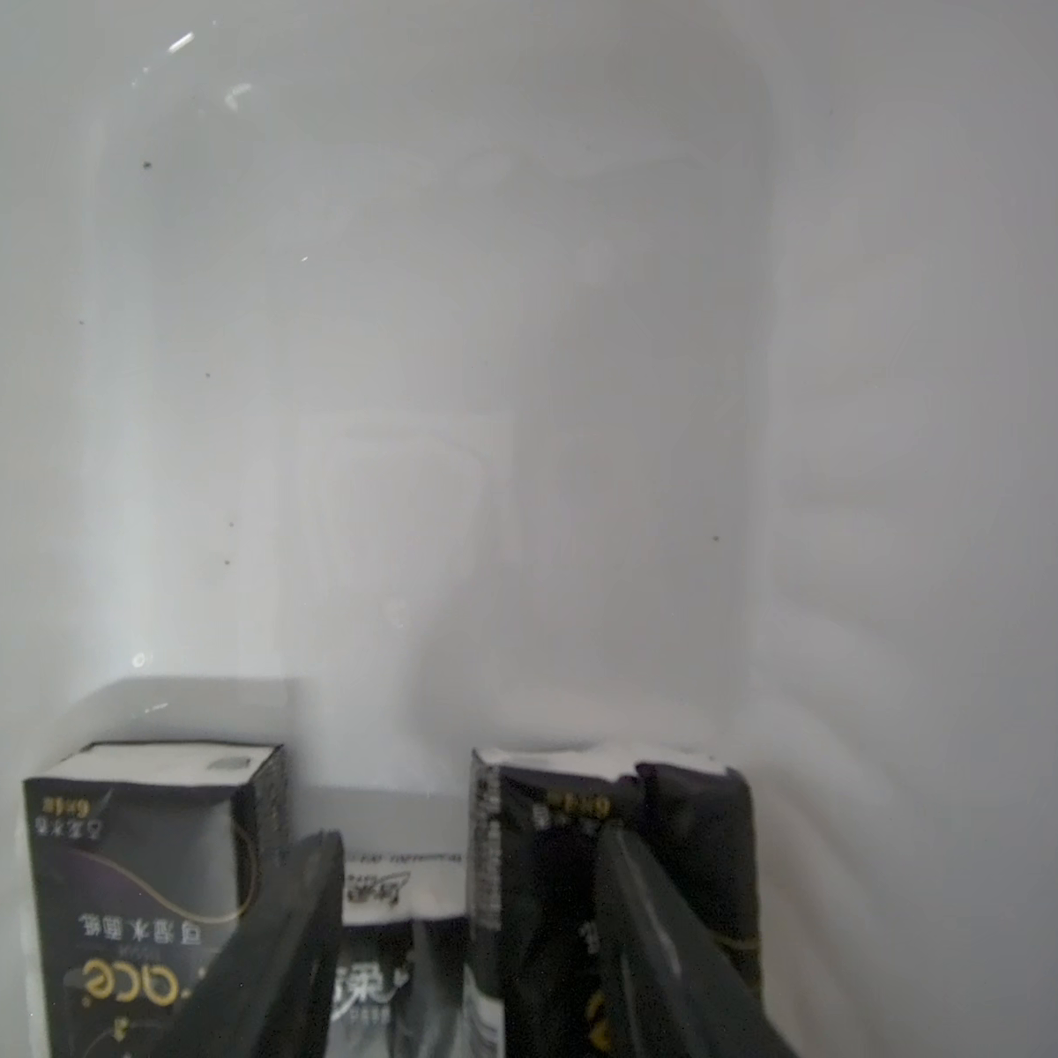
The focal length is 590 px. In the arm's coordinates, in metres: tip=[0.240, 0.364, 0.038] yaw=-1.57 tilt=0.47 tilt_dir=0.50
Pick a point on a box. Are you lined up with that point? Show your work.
Box: at (159, 824)
Going straight down, the gripper lands at: (484, 845)
Gap right in the picture ≈ -0.057 m
Gap up in the picture ≈ 0.000 m
Picture right, in the arm's axes = (cos(yaw), sin(yaw)) = (cos(-1.57), sin(-1.57)) = (0.001, -1.000)
Picture up, in the arm's axes = (-sin(yaw), cos(yaw)) = (1.000, 0.001)
Move = gap right * picture right + gap up * picture up = -0.057 * (0.001, -1.000) + 0.000 * (1.000, 0.001) = (0.000, 0.057) m
Target = tip + move = (0.240, 0.364) + (0.000, 0.057) = (0.240, 0.421) m
Length of the move = sqrt(0.000^2 + 0.057^2) = 0.057 m
Lined up (within 0.02 m)? 0.057 >= 0.02, so no
